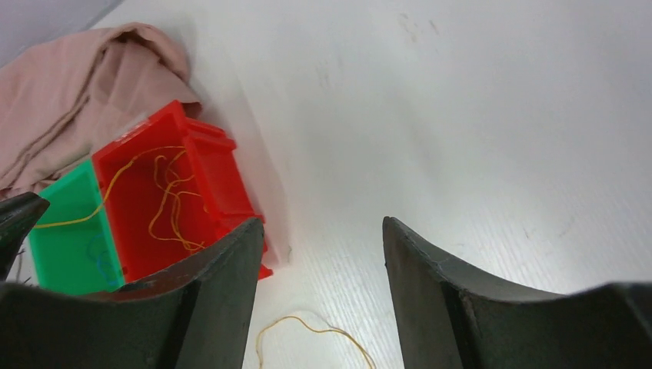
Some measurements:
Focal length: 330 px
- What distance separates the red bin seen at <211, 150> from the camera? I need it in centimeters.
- approximately 32.5 cm
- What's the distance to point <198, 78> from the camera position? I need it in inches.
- approximately 15.4 in
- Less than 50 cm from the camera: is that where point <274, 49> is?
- yes
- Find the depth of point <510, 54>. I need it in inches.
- approximately 10.9 in
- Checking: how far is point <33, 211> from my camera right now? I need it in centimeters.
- approximately 22.3 cm
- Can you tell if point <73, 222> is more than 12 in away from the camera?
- yes
